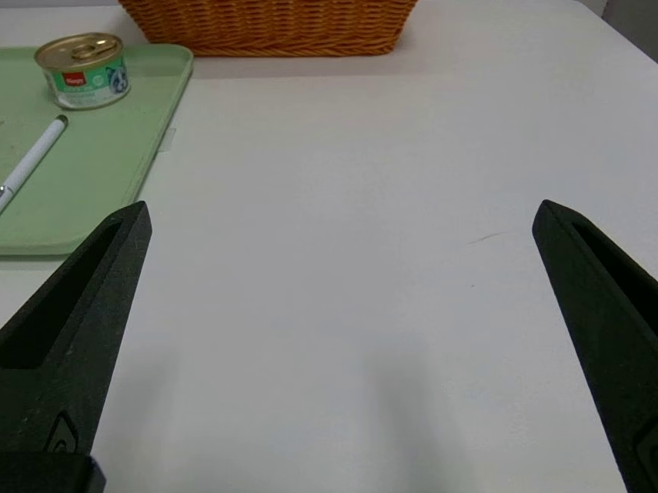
* **true distance the tray at column 109, row 167 to the orange basket at column 271, row 5:** 19.4 cm
* **true distance the spot at pixel column 416, row 230 to the spot at pixel column 563, row 338:** 8.9 cm
* **true distance the spot at pixel column 242, row 182 to the spot at pixel column 272, row 439:** 16.3 cm
* **true distance the spot at pixel column 609, row 8 to the spot at pixel column 68, row 141:** 68.1 cm
* **sensor-to-orange basket at column 271, row 5 distance:** 39.8 cm
* **the tray at column 109, row 167 observed depth:** 30.9 cm
* **the spot at pixel column 272, row 439 distance from lens:** 18.9 cm
